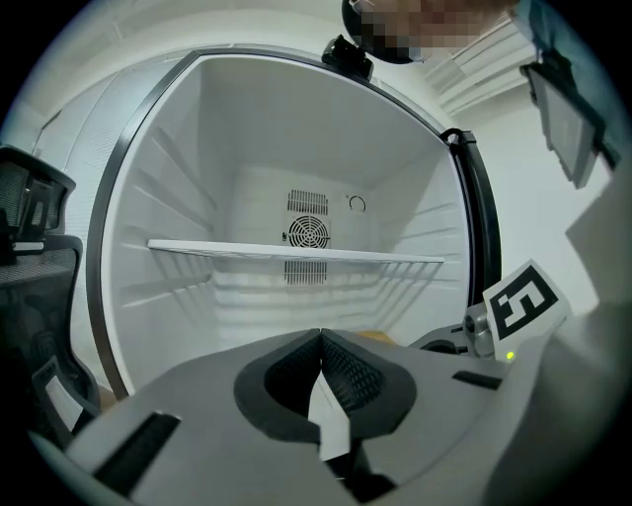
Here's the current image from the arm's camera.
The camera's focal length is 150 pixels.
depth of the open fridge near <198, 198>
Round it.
6 inches
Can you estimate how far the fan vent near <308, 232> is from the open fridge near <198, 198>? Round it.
8 inches
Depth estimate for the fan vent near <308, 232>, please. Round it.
12 inches
